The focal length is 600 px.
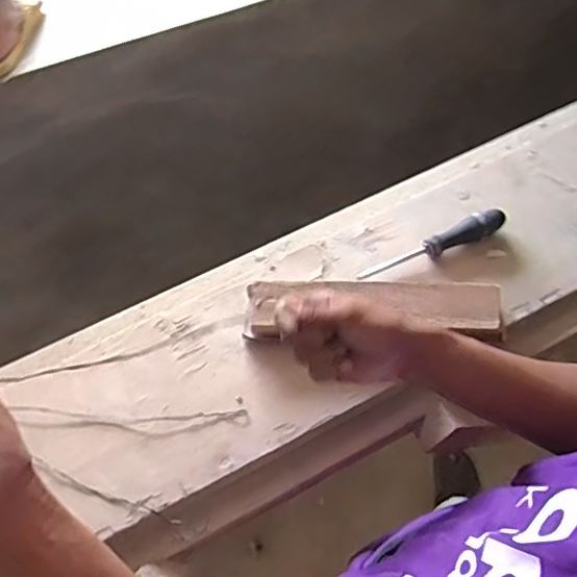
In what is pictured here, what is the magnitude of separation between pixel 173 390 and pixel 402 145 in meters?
1.142

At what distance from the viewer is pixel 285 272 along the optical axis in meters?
0.716

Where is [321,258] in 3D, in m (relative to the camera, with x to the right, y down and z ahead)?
(0.040, -0.036, 0.726)

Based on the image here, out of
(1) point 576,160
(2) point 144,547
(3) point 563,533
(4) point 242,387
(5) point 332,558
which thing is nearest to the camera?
(3) point 563,533

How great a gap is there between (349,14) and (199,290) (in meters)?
0.818

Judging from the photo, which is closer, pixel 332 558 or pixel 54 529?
pixel 54 529

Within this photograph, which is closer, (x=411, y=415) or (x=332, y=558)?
(x=411, y=415)

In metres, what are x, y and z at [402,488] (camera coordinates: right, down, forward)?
(0.276, 0.486, 1.447)

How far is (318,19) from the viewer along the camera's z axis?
1277 mm

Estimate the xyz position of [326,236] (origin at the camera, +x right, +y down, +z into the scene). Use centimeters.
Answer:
(4.7, -6.4, 74.2)

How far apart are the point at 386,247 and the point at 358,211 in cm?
6.5

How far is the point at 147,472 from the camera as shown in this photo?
24.00 inches

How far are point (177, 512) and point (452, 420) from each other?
0.299m

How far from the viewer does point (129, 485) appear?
0.605 m

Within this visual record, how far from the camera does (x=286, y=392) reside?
2.131 ft

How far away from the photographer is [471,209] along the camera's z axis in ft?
2.471

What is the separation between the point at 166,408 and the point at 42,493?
27.9 centimetres

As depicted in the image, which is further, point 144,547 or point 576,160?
point 576,160

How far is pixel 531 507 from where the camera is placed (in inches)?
15.59

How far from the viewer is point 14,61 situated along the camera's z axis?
100.6 centimetres

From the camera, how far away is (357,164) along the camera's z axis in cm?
165.9

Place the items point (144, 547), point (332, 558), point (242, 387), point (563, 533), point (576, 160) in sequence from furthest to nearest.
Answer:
1. point (332, 558)
2. point (576, 160)
3. point (242, 387)
4. point (144, 547)
5. point (563, 533)

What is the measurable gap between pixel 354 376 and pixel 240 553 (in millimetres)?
1086
